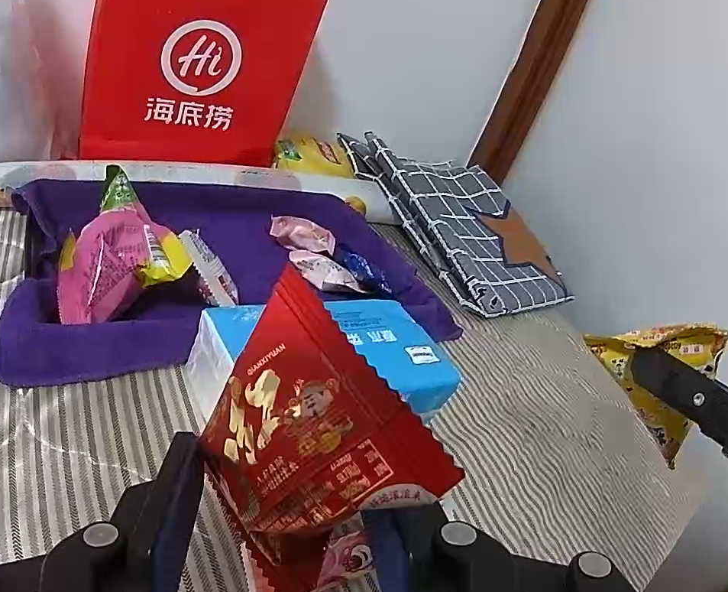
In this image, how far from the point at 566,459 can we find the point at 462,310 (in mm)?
199

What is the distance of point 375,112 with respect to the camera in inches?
27.48

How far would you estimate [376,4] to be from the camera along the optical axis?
0.57 metres

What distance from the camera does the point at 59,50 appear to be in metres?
0.40

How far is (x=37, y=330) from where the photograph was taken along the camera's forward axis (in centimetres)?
21.6

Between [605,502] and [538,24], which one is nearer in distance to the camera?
[605,502]

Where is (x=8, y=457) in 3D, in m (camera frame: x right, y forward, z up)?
(-0.183, 0.183, -0.084)

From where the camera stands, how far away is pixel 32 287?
236mm

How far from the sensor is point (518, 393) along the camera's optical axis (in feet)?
1.41

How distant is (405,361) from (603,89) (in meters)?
0.66

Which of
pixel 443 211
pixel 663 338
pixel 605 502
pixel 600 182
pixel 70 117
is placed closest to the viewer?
pixel 663 338

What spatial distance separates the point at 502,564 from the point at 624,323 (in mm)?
709

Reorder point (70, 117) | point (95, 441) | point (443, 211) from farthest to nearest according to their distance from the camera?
point (443, 211) > point (70, 117) > point (95, 441)

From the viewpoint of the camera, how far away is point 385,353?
0.29m

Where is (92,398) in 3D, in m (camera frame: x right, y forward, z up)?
(-0.158, 0.239, -0.060)

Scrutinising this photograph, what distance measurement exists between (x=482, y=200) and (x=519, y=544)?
541mm

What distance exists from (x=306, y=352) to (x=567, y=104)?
2.670 ft

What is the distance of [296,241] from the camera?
17.69 inches

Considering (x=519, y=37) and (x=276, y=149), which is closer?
(x=276, y=149)

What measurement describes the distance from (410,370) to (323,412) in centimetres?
21.1

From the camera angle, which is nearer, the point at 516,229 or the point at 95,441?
the point at 95,441

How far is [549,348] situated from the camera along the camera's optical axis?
53.6 cm

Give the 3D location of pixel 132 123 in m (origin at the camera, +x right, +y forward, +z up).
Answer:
(-0.234, 0.426, 0.186)
